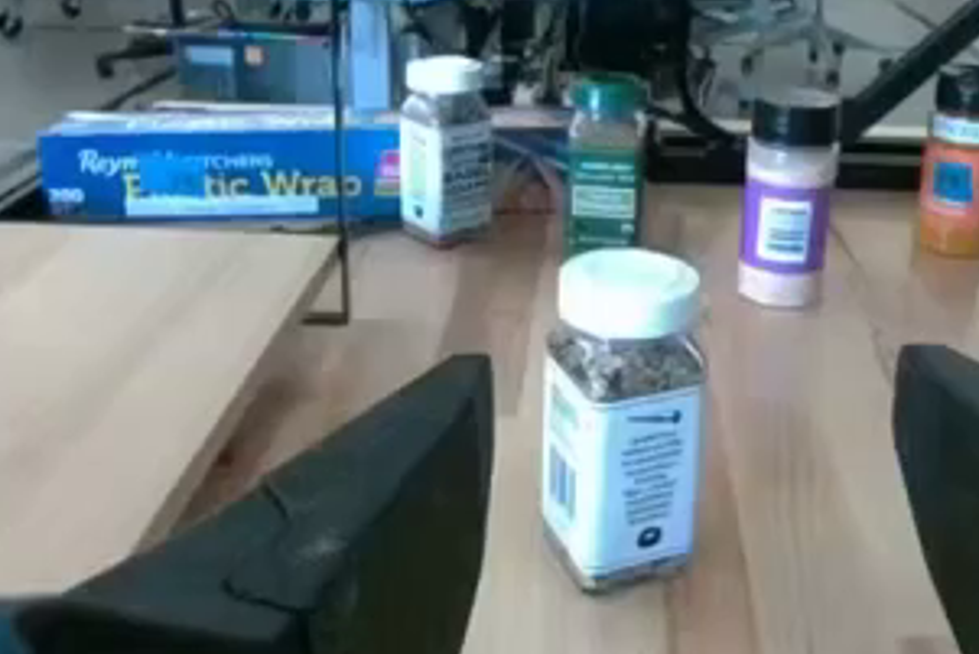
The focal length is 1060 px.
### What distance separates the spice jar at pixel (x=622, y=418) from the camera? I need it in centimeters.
~32.5cm

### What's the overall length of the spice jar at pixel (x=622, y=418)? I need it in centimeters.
~11.1cm

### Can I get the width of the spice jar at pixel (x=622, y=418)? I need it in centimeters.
~5.2cm

